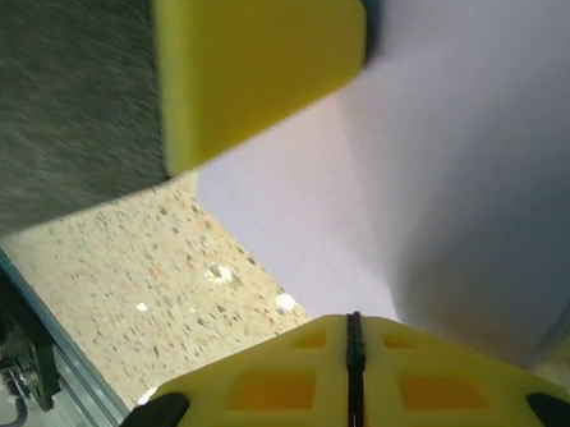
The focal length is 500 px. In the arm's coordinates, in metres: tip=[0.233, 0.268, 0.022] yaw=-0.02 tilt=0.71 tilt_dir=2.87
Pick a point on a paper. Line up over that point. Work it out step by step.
Paper: at (453, 194)
Spot straight below the gripper: (404, 302)
Error right in the image ≈ 0.010 m
Error up in the image ≈ 0.026 m
Image right, in the arm's axes = (cos(yaw), sin(yaw)) = (cos(-0.02), sin(-0.02)) = (1.000, -0.020)
Image up, in the arm's axes = (-sin(yaw), cos(yaw)) = (0.020, 1.000)
Move = error right × image right + error up × image up = 0.010 × (1.000, -0.020) + 0.026 × (0.020, 1.000) = (0.011, 0.026) m
Goal = tip + move = (0.233, 0.268) + (0.011, 0.026) = (0.244, 0.294) m
Distance to move = √(0.011² + 0.026²) = 0.028 m
Already lined up (within 0.02 m)? 0.028 ≥ 0.02, so no
